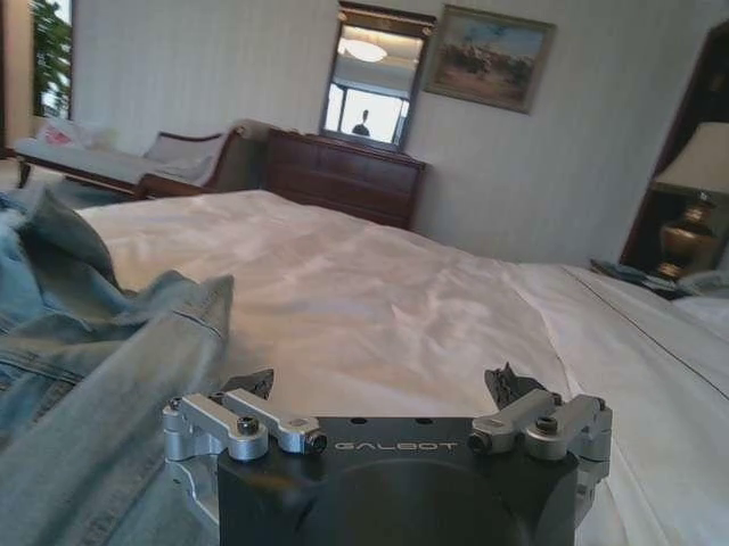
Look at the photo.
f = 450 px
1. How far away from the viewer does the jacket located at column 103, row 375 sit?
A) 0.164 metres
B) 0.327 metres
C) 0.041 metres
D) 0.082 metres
B)
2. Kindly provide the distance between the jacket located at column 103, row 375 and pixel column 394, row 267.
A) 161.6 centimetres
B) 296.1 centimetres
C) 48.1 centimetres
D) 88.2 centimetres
D)
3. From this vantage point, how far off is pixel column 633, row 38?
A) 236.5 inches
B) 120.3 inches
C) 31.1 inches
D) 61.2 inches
B)
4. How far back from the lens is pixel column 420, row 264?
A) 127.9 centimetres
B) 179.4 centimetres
A)
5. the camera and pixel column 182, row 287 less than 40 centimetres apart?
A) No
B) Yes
A)
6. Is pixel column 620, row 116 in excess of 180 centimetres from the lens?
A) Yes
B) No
A)
